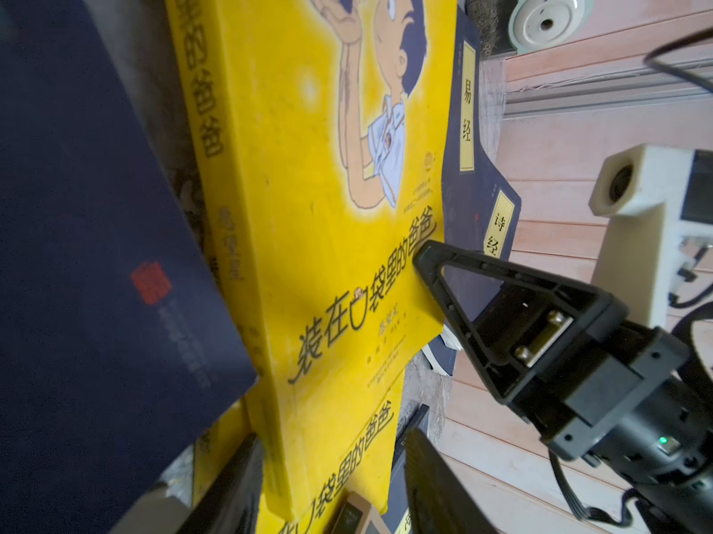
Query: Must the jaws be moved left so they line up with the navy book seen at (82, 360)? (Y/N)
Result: Y
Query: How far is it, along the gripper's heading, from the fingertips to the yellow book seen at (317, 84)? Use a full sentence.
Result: Measured along the approach axis, the fingertips are short of the yellow book seen at (317, 84) by 0.028 metres.
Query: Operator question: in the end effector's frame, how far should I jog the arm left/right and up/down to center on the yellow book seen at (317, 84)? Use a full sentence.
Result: The in-plane displacement from the gripper axis to the yellow book seen at (317, 84) amounts to 0.005 metres to the left and 0.094 metres up.
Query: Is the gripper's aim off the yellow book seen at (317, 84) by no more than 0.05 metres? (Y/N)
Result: N
